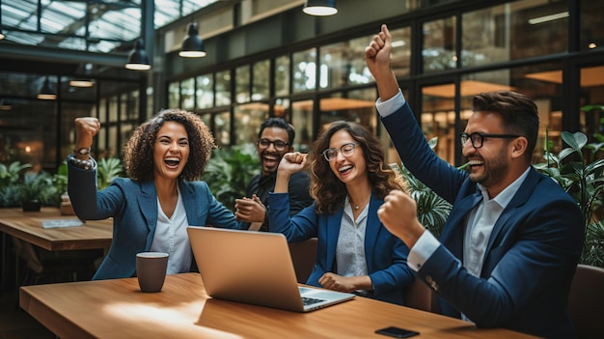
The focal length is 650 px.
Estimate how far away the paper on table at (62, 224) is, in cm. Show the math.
Edges: (41, 224), (82, 222)
Actual span ≈ 30.0 cm
Apparent span = √((82 − 41)² + (224 − 222)²) = 41 px
Depth = focal length × actual span ÷ apparent span = 650 × 30.0 ÷ 41 = 475.6 cm
